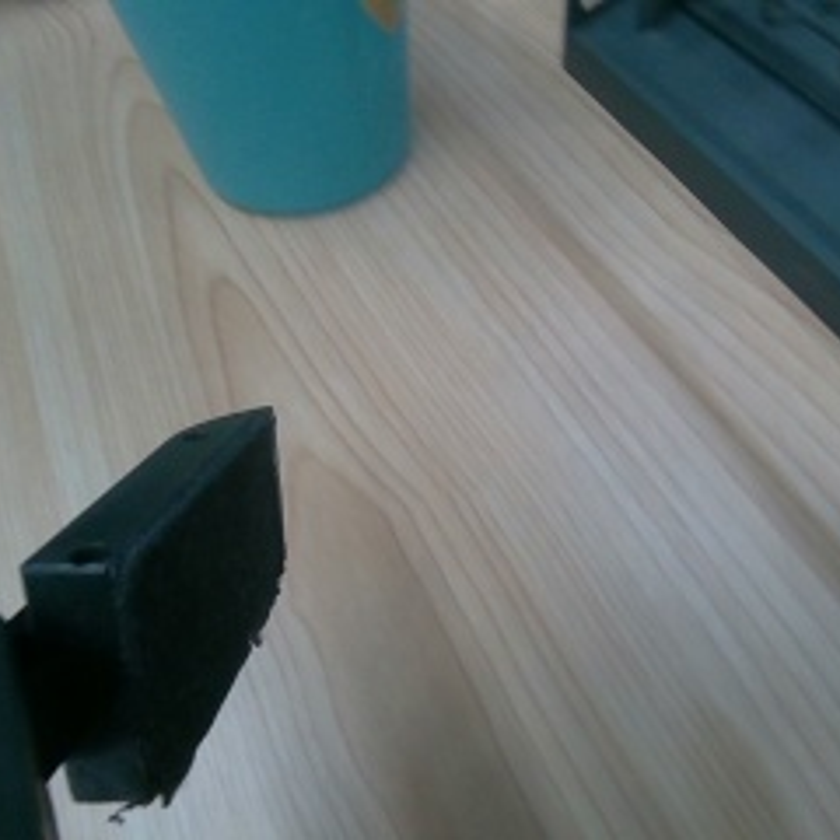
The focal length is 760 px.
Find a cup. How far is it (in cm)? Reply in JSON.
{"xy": [278, 71], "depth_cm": 16.9}
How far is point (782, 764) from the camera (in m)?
0.123
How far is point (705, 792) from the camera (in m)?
0.121
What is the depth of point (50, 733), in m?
0.063
